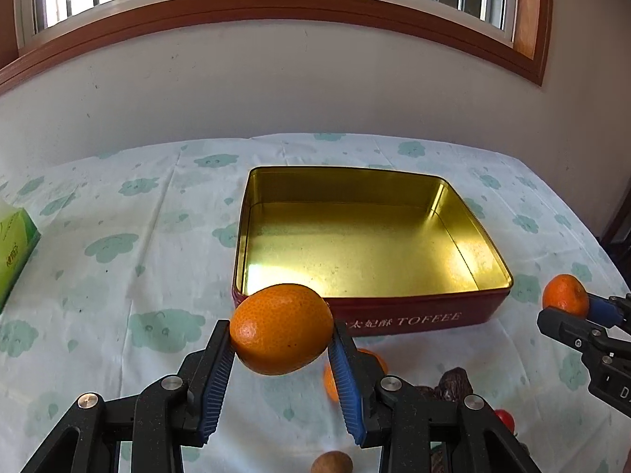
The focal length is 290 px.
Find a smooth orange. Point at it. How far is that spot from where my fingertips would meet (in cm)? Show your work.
Where the fingertips would meet: pixel (280, 328), depth ≈ 13.1 cm
Smooth orange: pixel (282, 326), depth ≈ 9.9 cm
Forward = object depth - fingertip depth = 9.9 - 13.1 = -3.2 cm
Right of the fingertips ≈ 0.1 cm
Down from the fingertips ≈ -0.9 cm
Total distance = √(forward² + right² + down²) = √((-3.2)² + 0.1² + (-0.9)²) = 3.3 cm
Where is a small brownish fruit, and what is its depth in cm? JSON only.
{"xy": [331, 468], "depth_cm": 12.8}
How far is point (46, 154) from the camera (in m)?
0.539
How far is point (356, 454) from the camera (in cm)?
15.0
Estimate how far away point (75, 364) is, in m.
0.184
